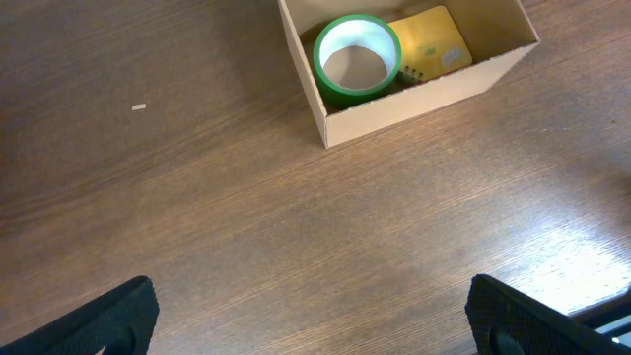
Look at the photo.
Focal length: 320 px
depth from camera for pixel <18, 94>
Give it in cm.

39.6 centimeters

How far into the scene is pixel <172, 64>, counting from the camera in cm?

39.0 centimeters

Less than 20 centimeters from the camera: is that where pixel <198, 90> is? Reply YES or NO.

NO

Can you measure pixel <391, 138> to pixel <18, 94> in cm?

46.3 centimeters

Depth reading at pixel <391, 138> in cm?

36.0 centimeters

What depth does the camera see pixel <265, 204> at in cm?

35.7 centimeters

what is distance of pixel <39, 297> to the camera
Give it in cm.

35.5 centimeters

